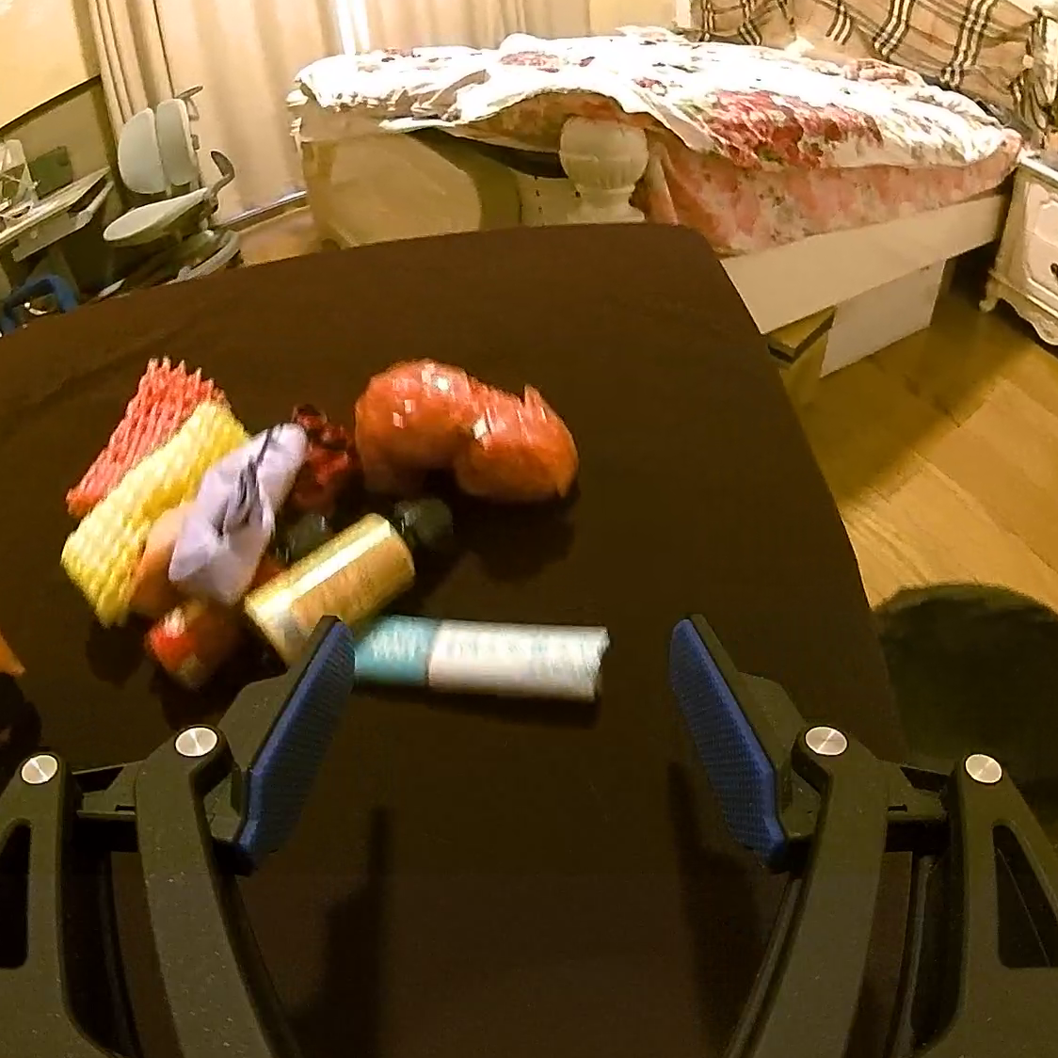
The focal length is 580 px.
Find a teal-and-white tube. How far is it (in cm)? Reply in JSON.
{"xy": [484, 656], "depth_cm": 14.4}
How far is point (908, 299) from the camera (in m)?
1.133
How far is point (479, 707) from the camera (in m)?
0.146
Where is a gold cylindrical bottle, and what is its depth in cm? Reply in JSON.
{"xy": [332, 585], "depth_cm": 15.1}
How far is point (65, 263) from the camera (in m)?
1.894
